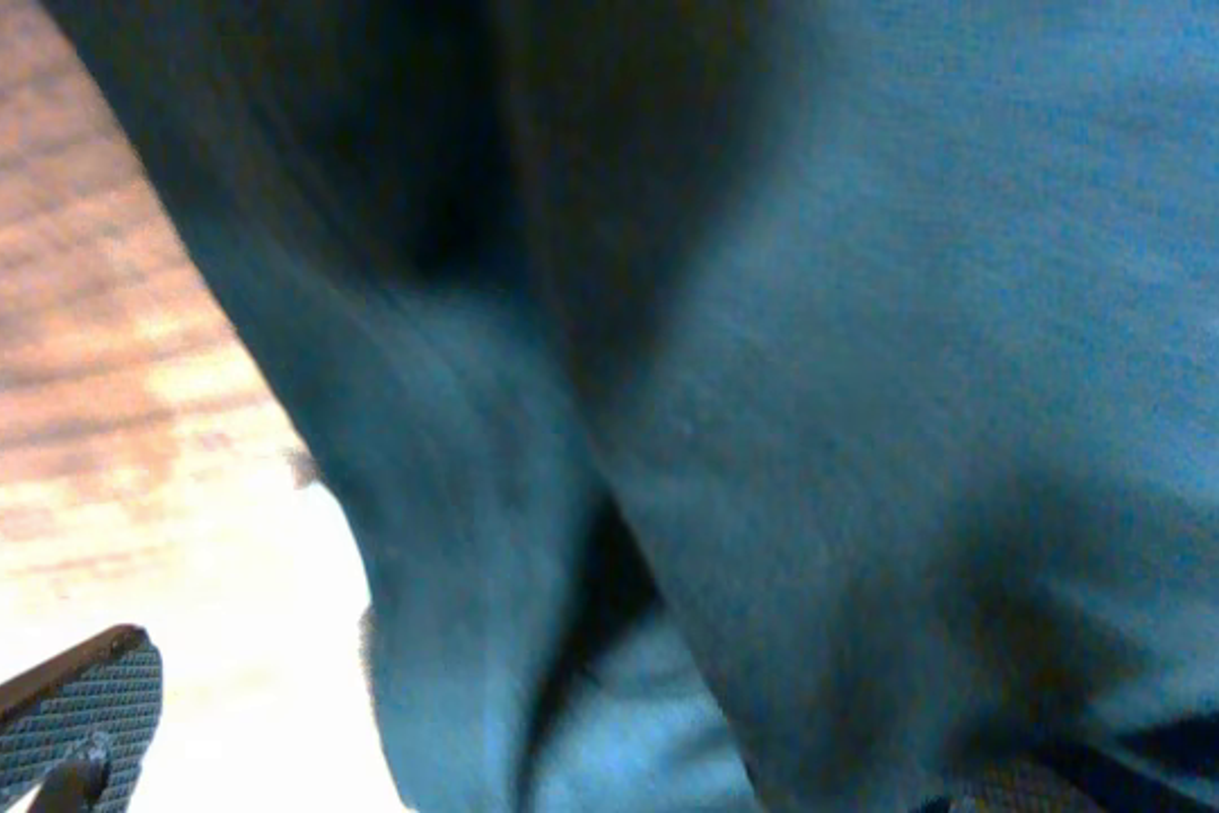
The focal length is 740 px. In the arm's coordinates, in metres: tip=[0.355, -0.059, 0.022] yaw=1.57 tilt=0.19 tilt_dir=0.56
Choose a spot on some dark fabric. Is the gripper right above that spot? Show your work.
Dark fabric: pixel (723, 290)
Where the gripper would land: (490, 525)
Error right in the picture ≈ 0.031 m
Error up in the picture ≈ 0.040 m
Picture right, in the arm's axes = (cos(yaw), sin(yaw)) = (cos(1.57), sin(1.57)) = (0.001, 1.000)
Picture up, in the arm's axes = (-sin(yaw), cos(yaw)) = (-1.000, 0.001)
Move = error right × picture right + error up × picture up = 0.031 × (0.001, 1.000) + 0.040 × (-1.000, 0.001) = (-0.040, 0.031) m
Target = tip + move = (0.355, -0.059) + (-0.040, 0.031) = (0.315, -0.028) m
Distance to move = √((-0.040)² + 0.031²) = 0.051 m
Lined up (within 0.02 m)? 0.051 ≥ 0.02, so no
